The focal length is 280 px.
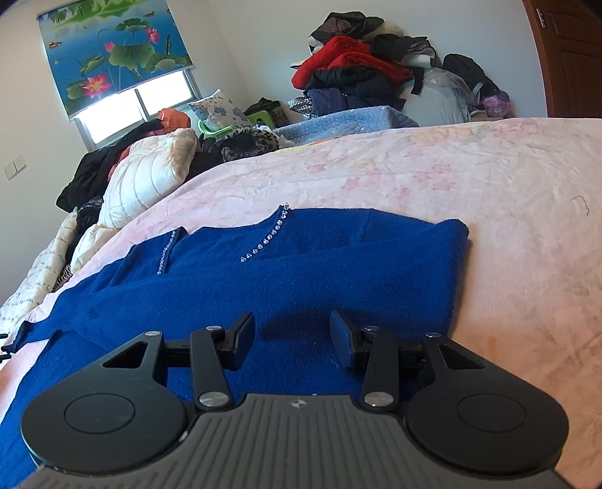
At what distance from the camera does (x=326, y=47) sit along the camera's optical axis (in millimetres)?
1143

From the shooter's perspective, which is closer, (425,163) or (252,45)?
(425,163)

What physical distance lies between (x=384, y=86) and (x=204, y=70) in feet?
5.87

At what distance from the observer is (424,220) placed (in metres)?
0.19

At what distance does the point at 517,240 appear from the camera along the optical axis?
0.14 meters

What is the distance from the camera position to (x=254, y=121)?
82.84 inches

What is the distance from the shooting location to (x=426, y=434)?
1.68 inches

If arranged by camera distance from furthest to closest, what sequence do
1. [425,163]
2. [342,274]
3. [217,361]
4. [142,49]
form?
1. [142,49]
2. [425,163]
3. [342,274]
4. [217,361]

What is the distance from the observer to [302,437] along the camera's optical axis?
1.77 inches

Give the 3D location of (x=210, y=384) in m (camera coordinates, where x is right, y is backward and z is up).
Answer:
(-0.022, -0.062, -0.033)

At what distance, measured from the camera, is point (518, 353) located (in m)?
0.09

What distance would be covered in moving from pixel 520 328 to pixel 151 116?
244.7 cm

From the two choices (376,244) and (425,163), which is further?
(425,163)

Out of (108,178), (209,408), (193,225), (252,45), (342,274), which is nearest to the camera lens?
(209,408)

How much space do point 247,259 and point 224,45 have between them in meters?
2.86

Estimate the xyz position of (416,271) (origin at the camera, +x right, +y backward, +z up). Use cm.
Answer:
(6.5, -14.5, -1.1)

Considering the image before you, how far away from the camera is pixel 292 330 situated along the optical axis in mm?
143

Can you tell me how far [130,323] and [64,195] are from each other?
3.779 feet

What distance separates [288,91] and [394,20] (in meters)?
1.16

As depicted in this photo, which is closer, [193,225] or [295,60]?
[193,225]

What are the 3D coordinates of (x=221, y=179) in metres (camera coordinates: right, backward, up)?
(-0.144, -0.494, 0.132)

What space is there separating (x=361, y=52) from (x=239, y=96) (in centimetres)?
164.1

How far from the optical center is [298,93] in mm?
2116
